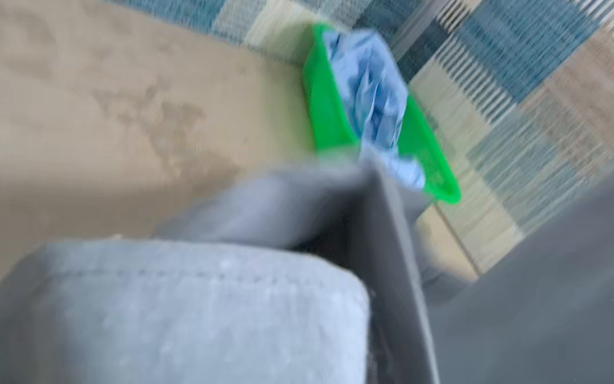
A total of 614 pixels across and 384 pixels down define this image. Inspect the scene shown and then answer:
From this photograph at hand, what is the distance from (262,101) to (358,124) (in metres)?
0.157

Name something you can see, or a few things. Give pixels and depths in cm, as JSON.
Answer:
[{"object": "green basket", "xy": [327, 118], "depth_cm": 59.8}, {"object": "blue shirt", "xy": [370, 84], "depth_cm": 64.4}]

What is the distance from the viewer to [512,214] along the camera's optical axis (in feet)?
2.340

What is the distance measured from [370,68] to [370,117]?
10.0 cm

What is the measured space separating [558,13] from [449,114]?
0.279 metres

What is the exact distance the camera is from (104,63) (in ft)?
1.408

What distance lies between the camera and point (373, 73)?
66.3 centimetres

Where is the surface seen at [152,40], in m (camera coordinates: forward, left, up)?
(0.495, 0.195, 0.184)

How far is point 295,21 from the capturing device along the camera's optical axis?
0.724 m

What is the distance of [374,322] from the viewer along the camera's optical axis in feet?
0.358

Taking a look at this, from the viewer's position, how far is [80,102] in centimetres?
38.5

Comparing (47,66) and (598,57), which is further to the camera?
(598,57)

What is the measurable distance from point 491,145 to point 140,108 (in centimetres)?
63.7

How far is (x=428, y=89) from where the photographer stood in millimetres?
841

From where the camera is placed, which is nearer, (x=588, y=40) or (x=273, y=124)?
(x=273, y=124)

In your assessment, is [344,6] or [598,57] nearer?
[598,57]

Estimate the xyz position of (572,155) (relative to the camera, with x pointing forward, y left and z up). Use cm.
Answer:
(63.2, -47.6, 6.0)

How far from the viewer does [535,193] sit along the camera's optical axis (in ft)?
2.235
